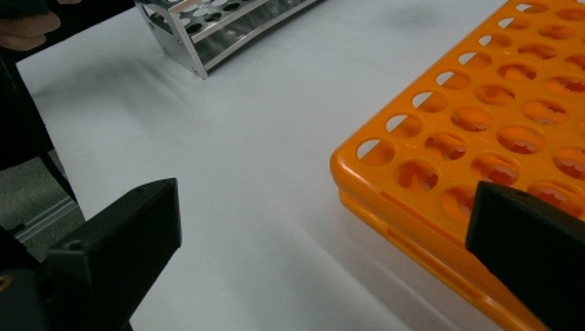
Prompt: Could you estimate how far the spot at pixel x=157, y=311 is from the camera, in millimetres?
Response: ~169 millimetres

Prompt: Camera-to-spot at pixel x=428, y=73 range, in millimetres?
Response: ~173 millimetres

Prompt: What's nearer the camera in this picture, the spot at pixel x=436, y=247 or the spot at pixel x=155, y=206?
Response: the spot at pixel x=155, y=206

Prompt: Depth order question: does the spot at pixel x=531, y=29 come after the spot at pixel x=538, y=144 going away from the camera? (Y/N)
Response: Y

